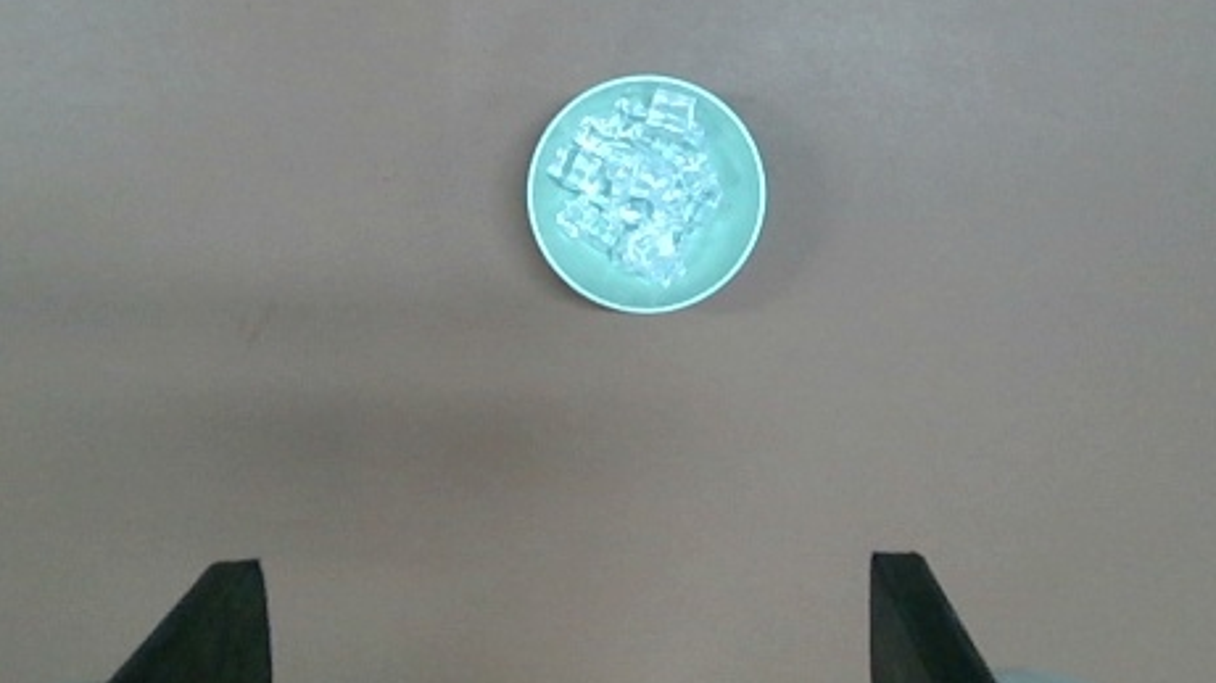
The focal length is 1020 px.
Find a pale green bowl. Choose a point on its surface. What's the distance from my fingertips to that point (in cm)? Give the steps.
Where the fingertips would meet: at (569, 573), depth ≈ 16.4 cm
Pale green bowl: at (721, 249), depth ≈ 59.9 cm
Ahead = object depth − fingertip depth = 59.9 − 16.4 = 43.5 cm
Right of the fingertips ≈ 6.0 cm
Down from the fingertips ≈ -3.2 cm
Distance = √(ahead² + right² + down²) = √(43.5² + 6.0² + (-3.2)²) = 44.0 cm
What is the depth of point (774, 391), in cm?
63.8
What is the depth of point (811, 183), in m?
0.63
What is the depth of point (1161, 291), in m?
0.63
